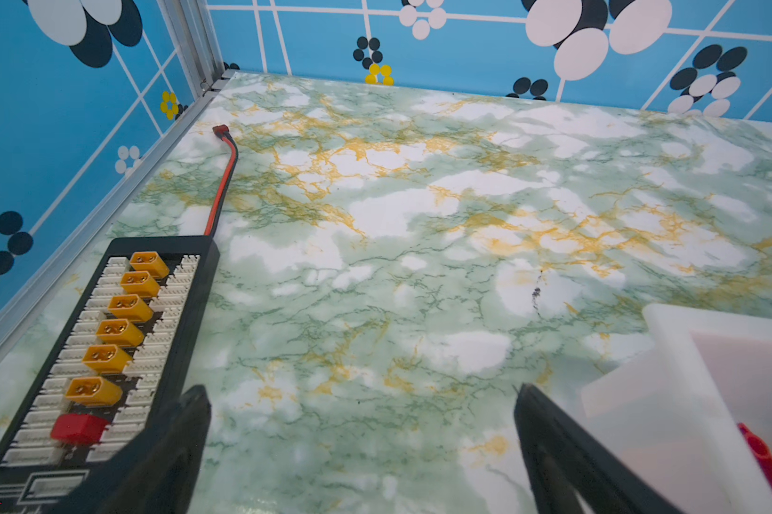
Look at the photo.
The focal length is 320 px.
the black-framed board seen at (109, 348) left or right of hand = Left.
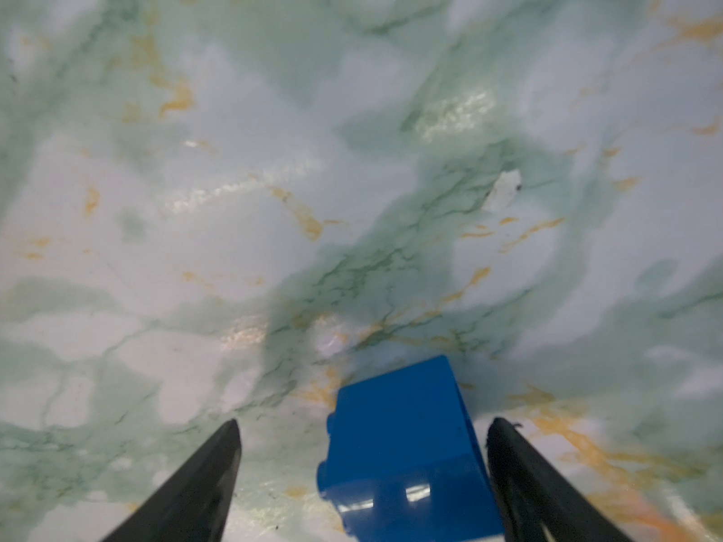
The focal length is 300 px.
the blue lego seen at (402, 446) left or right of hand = Right.
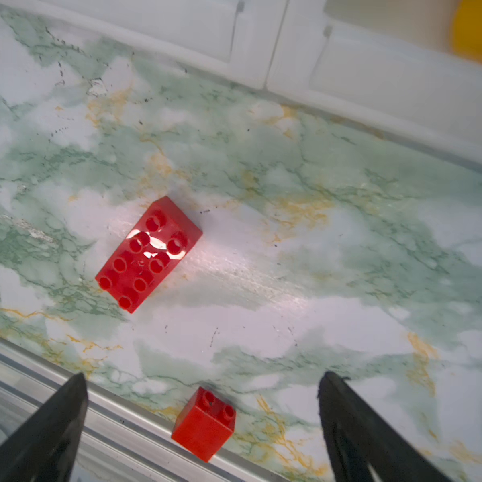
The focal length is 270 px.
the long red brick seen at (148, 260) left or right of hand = Left.
